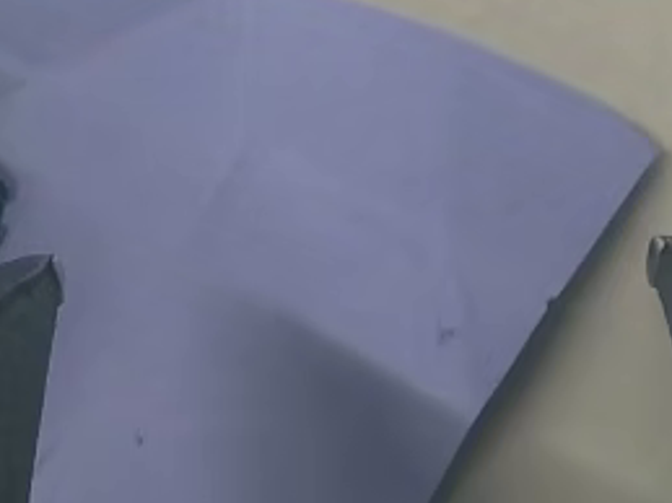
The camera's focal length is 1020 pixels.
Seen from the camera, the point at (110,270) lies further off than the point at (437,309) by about 25 mm.
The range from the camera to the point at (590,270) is 111 mm.
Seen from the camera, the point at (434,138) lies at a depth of 120 mm.
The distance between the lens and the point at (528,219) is 112 mm.
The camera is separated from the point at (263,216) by 127 mm.
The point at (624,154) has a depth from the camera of 110 mm.
